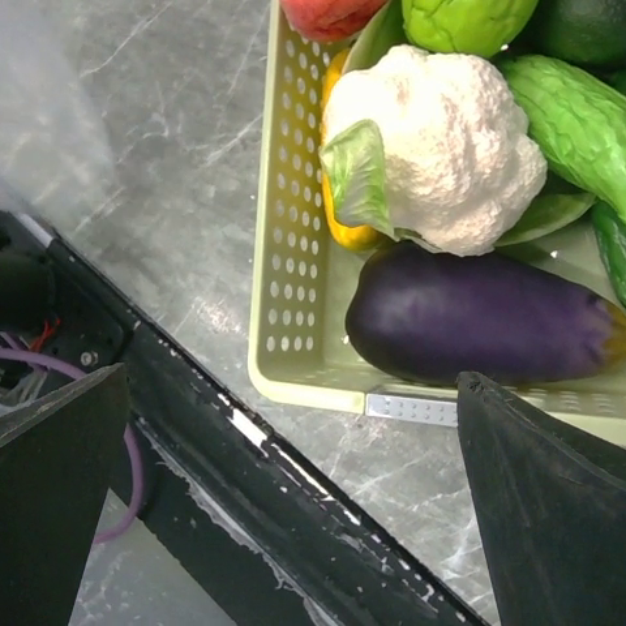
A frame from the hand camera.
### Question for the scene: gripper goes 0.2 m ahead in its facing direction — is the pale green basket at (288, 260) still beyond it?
no

